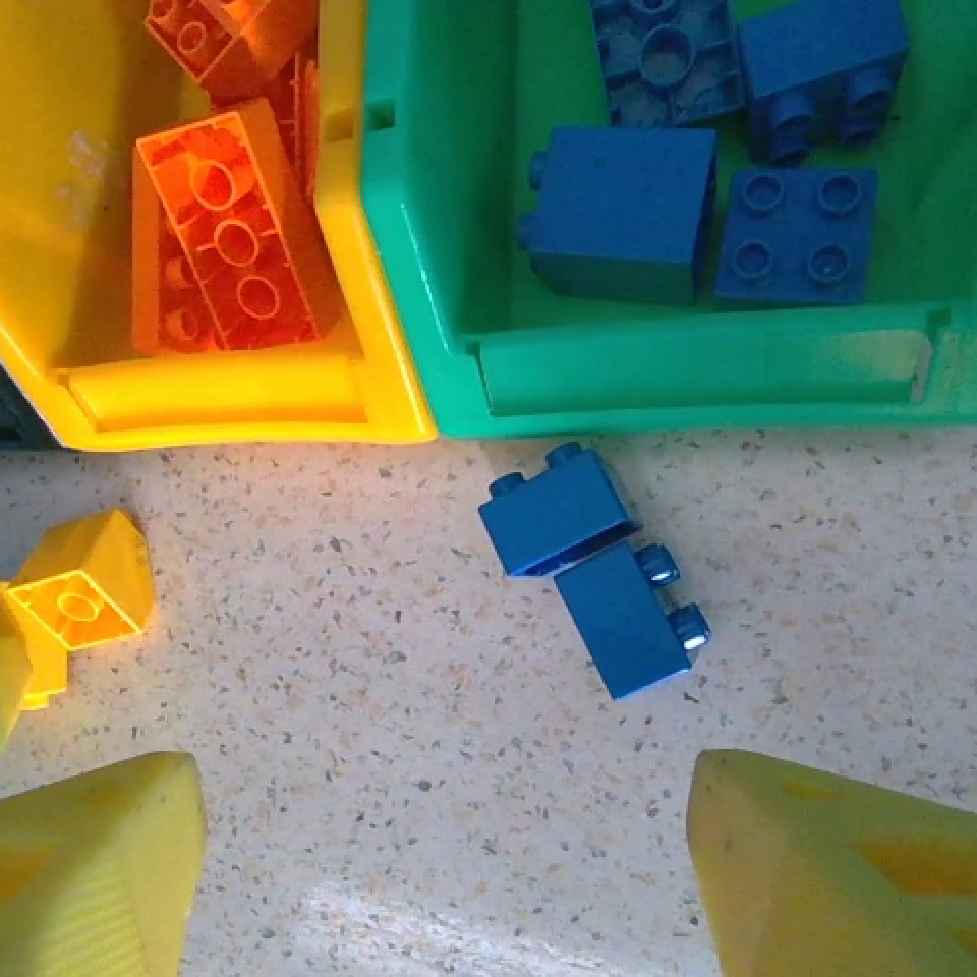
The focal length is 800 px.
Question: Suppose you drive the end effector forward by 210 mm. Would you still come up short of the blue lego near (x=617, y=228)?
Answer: No.

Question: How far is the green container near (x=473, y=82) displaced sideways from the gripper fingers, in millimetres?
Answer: 8 to the right

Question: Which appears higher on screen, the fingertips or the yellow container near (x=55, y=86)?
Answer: The yellow container near (x=55, y=86).

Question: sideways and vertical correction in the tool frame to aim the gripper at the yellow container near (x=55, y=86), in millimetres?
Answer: 110 to the left, 78 up

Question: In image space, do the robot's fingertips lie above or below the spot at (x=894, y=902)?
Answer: Above.

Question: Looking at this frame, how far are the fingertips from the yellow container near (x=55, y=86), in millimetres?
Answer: 229

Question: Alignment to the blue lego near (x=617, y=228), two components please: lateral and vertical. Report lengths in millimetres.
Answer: 41 to the right, 47 up

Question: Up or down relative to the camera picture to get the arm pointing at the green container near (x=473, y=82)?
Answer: up

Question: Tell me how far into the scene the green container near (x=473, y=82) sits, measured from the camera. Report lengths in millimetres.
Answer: 192

